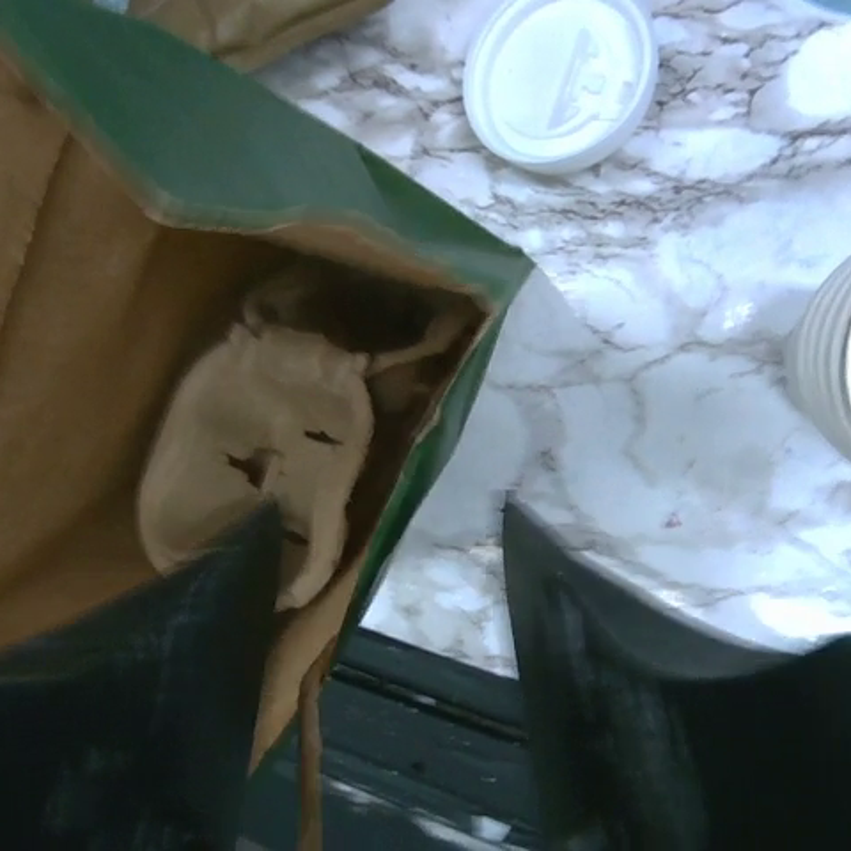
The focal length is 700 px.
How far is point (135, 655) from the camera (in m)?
0.076
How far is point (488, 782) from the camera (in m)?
0.391
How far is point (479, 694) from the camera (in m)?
0.390
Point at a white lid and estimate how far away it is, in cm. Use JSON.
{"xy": [562, 71], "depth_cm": 33.7}
